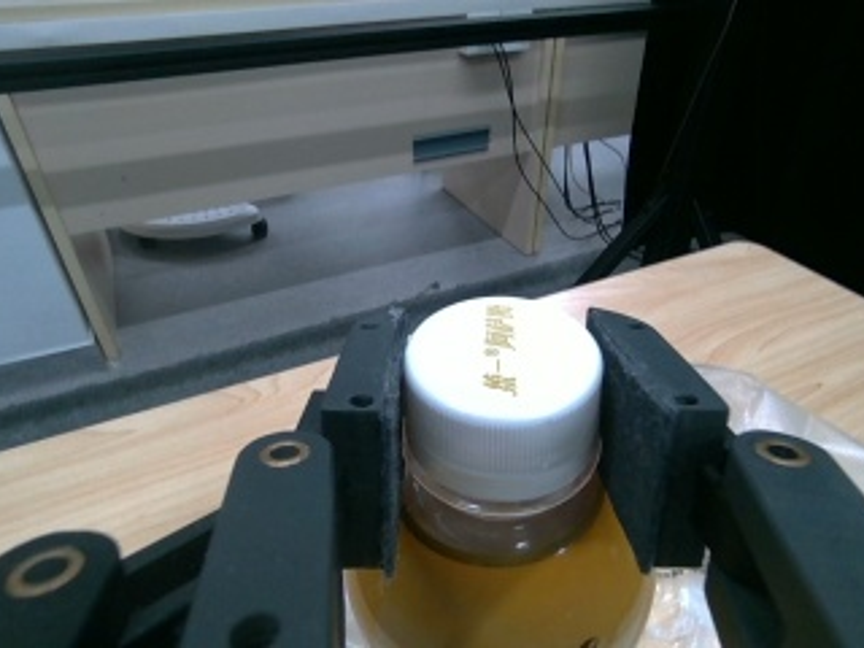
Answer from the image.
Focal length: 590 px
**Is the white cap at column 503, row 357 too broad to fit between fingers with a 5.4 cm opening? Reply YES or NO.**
NO

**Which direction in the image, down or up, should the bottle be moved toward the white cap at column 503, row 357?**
Up

